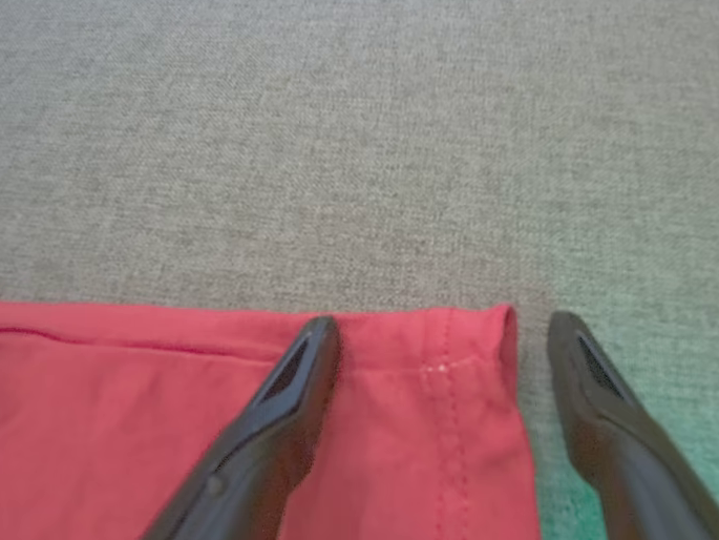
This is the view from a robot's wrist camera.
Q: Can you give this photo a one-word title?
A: Fabric
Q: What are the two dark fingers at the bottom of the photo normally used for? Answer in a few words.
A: Gripping and picking things up
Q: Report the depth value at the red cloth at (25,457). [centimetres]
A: 10.3 cm
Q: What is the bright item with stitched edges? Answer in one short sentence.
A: It is a piece of red cloth.
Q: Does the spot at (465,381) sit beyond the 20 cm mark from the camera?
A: nope
